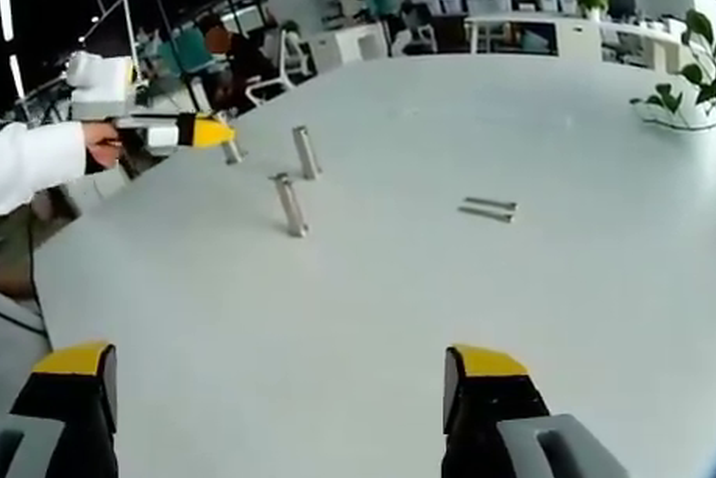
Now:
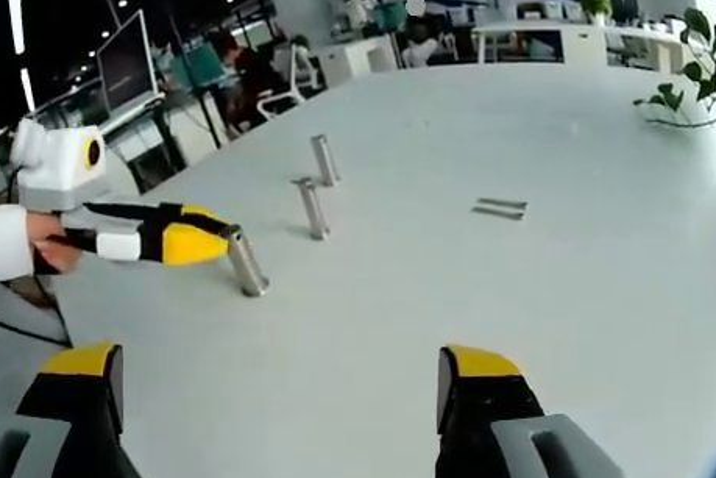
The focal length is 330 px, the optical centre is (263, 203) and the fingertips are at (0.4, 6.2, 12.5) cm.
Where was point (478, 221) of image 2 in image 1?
[465, 220]
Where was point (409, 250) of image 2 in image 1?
[391, 250]
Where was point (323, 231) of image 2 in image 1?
[302, 229]
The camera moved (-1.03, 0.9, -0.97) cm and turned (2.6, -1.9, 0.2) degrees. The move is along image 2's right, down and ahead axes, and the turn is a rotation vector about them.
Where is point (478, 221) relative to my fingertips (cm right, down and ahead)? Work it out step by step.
Same point in image 1: (465, 220)
Lens distortion: too large to triangulate
Estimated depth ≈ 25.7 cm
Right of the camera ≈ 19.7 cm
Down from the camera ≈ 1.7 cm
Offset = (right, down, depth) - fingertips = (19.7, 1.7, 25.7) - (0.4, 6.2, 12.5) = (19.3, -4.5, 13.2) cm
Is that point where the fingertips would close? no
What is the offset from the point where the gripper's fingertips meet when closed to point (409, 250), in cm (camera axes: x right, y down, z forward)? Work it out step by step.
Same point in image 1: (391, 250)
Lens distortion: too large to triangulate
Estimated depth ≈ 26.4 cm
Right of the camera ≈ 12.6 cm
Down from the camera ≈ 4.1 cm
Offset = (right, down, depth) - fingertips = (12.6, 4.1, 26.4) - (0.4, 6.2, 12.5) = (12.2, -2.1, 13.9) cm
Is that point where the fingertips would close? no
